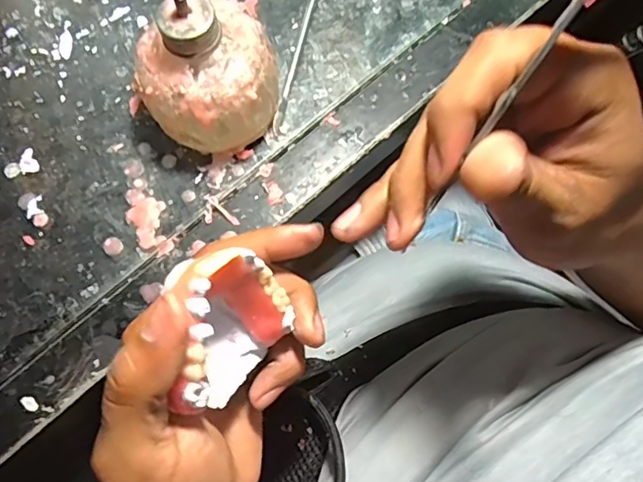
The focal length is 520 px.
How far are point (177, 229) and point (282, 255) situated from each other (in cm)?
9.4

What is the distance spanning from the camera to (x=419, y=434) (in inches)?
10.76

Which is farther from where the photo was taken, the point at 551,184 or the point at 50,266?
the point at 50,266

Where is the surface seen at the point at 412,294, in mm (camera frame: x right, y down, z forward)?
(60, 36, 343)

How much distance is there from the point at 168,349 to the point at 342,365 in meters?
0.17

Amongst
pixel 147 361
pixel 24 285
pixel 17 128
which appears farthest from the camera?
pixel 17 128

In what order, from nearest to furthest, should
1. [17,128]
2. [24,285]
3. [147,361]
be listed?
[147,361] < [24,285] < [17,128]

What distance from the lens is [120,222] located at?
0.999 ft

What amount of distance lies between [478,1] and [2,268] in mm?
334

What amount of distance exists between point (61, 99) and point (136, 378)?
22.7cm

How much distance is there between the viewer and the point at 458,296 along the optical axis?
33.7cm

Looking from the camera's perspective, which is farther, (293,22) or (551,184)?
(293,22)

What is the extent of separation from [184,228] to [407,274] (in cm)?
15.0

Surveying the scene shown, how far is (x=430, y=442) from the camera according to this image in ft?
0.88

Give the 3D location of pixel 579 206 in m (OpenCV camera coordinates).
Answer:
(0.095, -0.012, 0.192)

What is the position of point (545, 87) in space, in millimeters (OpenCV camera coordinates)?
(78, -52, 184)

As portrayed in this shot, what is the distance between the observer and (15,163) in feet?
1.03

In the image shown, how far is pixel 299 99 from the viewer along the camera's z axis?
1.074 feet

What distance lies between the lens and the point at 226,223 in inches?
12.03

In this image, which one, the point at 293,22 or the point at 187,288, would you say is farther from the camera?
the point at 293,22

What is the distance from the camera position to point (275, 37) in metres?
0.34

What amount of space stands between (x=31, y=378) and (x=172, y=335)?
0.511 ft

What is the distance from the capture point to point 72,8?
0.35 meters
